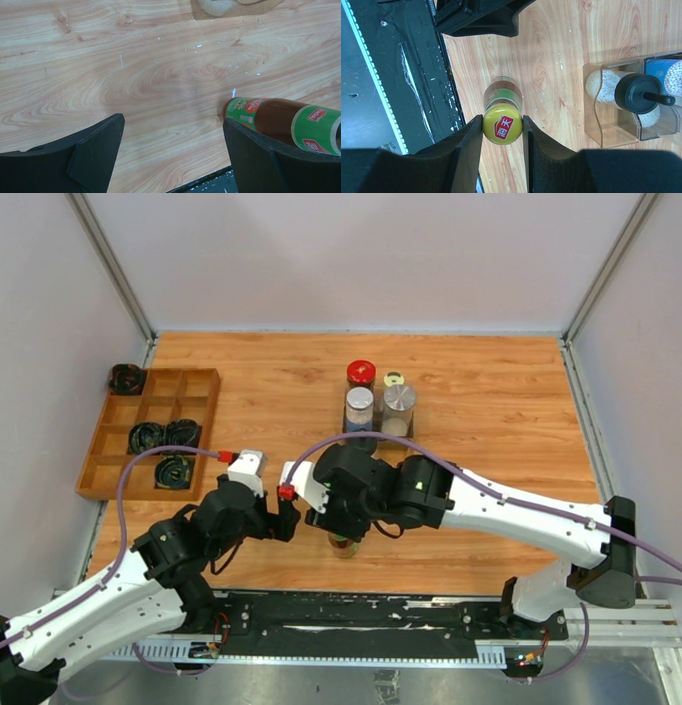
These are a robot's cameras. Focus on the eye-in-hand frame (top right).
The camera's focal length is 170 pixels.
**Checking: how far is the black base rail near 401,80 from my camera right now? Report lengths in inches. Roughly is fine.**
12 inches

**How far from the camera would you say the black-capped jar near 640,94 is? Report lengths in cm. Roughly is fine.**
25 centimetres

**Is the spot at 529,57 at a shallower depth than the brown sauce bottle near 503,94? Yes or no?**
No

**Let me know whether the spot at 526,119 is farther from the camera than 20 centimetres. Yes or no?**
No

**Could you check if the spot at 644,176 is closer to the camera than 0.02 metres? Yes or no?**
No

